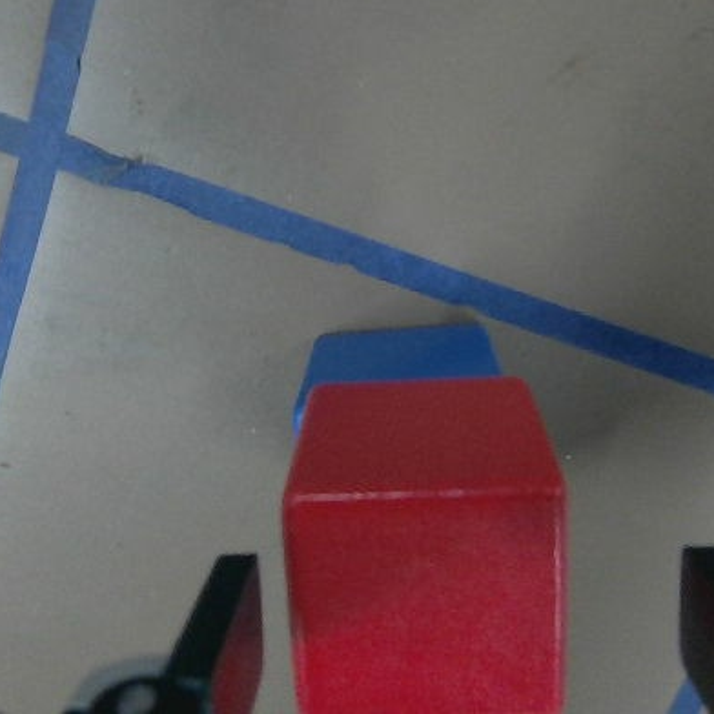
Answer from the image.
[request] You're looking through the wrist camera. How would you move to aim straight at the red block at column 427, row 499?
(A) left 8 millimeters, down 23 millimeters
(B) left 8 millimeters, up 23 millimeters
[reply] (B) left 8 millimeters, up 23 millimeters
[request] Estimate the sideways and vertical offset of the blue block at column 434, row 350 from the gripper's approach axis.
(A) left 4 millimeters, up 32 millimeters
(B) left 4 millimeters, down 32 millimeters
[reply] (A) left 4 millimeters, up 32 millimeters
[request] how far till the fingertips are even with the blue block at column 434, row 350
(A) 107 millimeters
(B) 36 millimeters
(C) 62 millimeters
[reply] (C) 62 millimeters
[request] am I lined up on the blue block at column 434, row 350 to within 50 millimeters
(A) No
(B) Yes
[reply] (B) Yes
